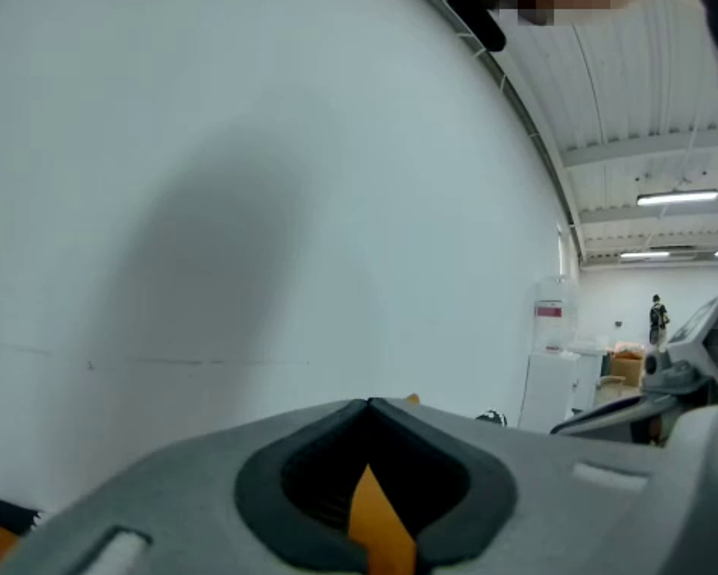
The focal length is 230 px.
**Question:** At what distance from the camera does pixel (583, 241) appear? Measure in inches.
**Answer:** 140.4 inches.

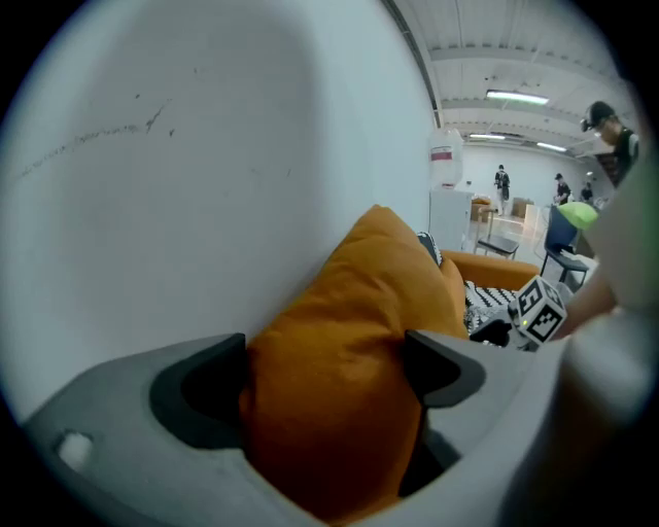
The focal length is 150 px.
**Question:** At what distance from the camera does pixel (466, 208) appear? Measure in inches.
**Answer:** 36.2 inches.

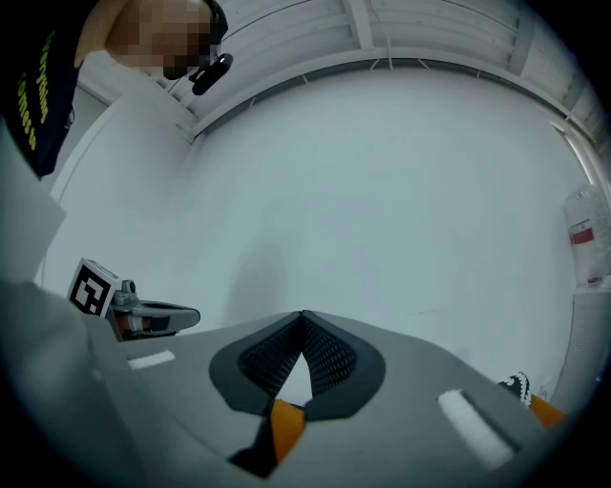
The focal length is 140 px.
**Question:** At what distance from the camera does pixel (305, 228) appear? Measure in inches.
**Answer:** 20.7 inches.

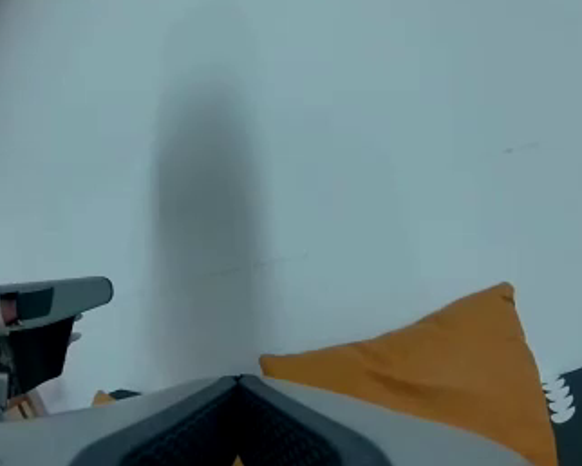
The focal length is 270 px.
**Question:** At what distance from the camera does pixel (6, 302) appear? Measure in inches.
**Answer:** 4.9 inches.

